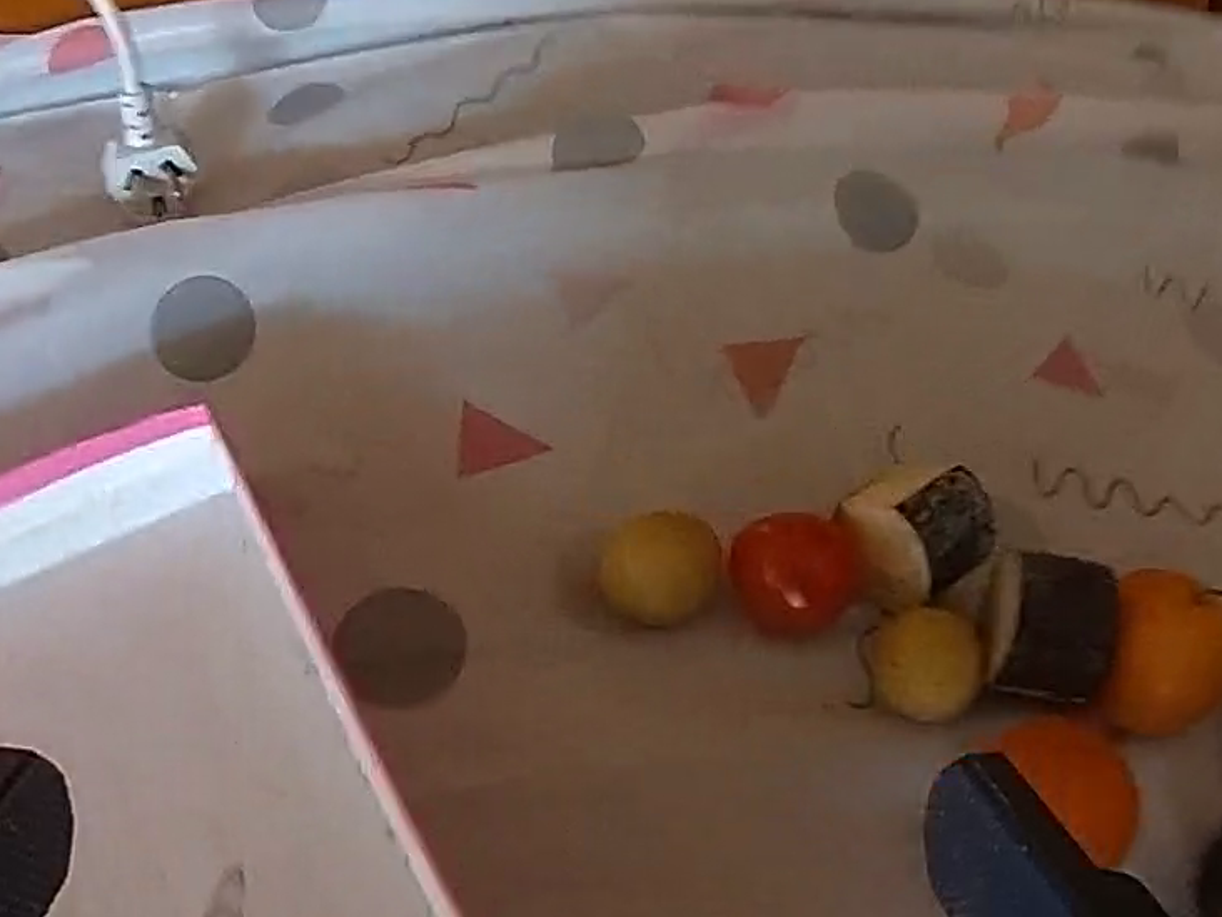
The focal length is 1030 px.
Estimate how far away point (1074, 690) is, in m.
0.201
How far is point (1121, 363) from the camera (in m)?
0.292
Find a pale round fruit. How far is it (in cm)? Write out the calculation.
Pixel: (656, 568)
Opposite edges: (598, 569), (722, 569)
Span in the image = 722 - 598 = 124 px
Actual span ≈ 2.8 cm
Depth = focal length · actual span / span in the image = 1030 · 2.8 / 124 = 23.3 cm
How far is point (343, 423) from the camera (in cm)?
27.6
